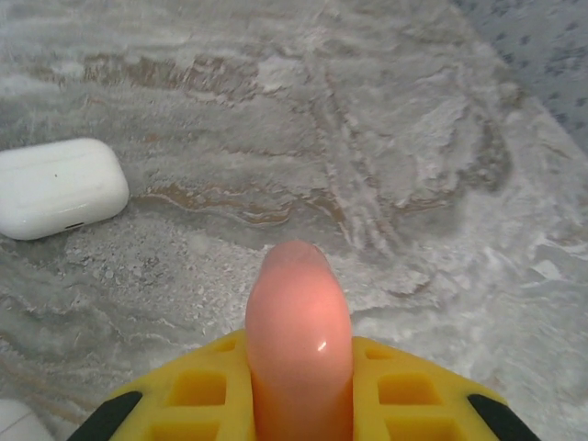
The camera is separated from the spot at pixel (564, 62) by 499 millimeters.
Measured point to point, the spot at pixel (412, 162) and the spot at pixel (502, 265) are 114 millimeters apart.
Seen from the camera, the spot at pixel (331, 308) lies at a depth of 72 millimeters.
The depth of the spot at pixel (25, 274) is 165 millimeters.
Straight-line distance, the spot at pixel (564, 62) to the spot at pixel (331, 308): 615 millimeters.
The distance from the camera to the spot at pixel (502, 265) is 300 millimeters.
